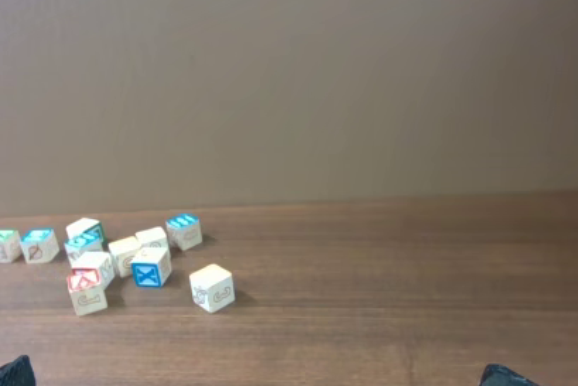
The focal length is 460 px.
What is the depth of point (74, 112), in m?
0.604
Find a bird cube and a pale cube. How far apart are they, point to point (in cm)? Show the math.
Bird cube: at (3, 241), depth ≈ 53.9 cm
Pale cube: at (38, 241), depth ≈ 52.8 cm
Gap in the image plane ≈ 4.8 cm
Depth gap = 53.9 - 52.8 = 1.1 cm
Distance = √(gap in the image plane² + depth gap²) = √(4.8² + 1.1²) = 4.9 cm
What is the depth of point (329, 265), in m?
0.474
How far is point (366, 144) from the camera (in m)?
0.587
